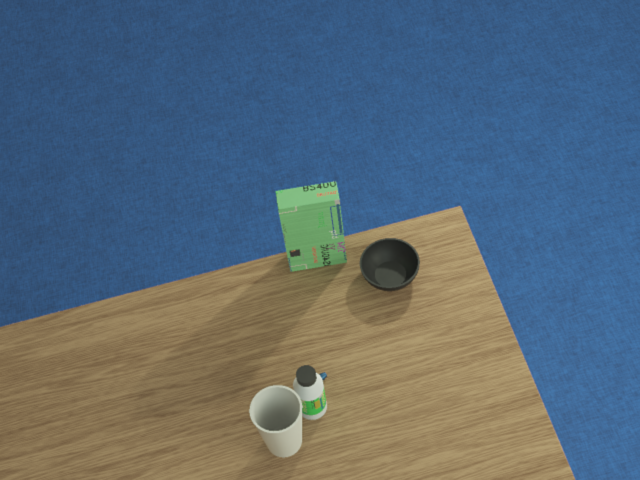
Input: distance from camera to the bowl at (389, 264)? Measure in m.
Output: Around 1.91 metres
Input: So is the spot at (260, 58) further from the camera than 6 metres, would you say?
Output: Nope
Input: Can you tell how far the cup at (278, 416) is from the camera? Measure in m.
Output: Around 1.73 metres
